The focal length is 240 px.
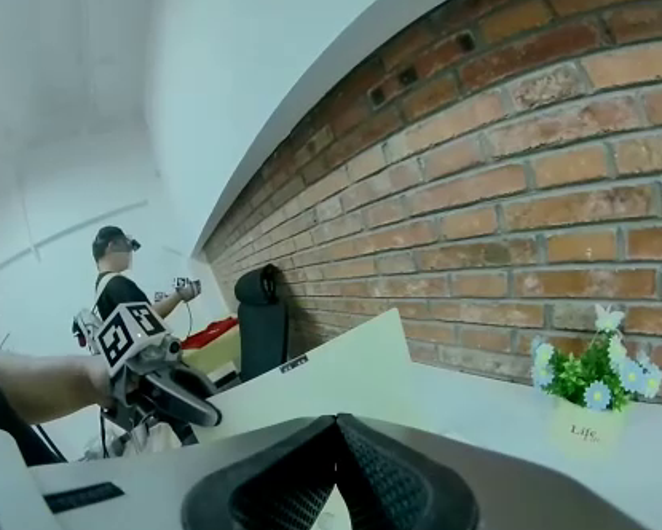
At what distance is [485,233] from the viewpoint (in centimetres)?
38.4

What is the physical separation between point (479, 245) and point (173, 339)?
518 mm

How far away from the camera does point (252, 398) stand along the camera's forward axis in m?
0.258

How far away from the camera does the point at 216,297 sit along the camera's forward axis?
2325mm

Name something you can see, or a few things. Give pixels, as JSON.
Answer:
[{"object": "folder", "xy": [337, 361]}]

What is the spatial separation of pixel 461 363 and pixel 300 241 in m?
0.629

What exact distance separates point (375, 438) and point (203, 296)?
2563mm

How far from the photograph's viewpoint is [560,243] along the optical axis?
0.289 metres

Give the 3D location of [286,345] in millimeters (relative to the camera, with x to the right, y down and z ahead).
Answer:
(-176, 312, 900)

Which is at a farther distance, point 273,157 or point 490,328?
point 273,157

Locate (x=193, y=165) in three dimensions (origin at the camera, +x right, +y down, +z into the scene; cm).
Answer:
(-67.5, -50.6, 109.2)

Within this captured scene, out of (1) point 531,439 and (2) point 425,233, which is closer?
(1) point 531,439

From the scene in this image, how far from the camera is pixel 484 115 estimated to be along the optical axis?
1.060 ft

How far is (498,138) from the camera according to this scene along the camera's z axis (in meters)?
0.319

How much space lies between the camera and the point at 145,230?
2.102m

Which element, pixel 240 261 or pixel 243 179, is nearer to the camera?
pixel 243 179

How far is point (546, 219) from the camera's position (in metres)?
0.299

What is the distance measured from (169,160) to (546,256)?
6.927 feet
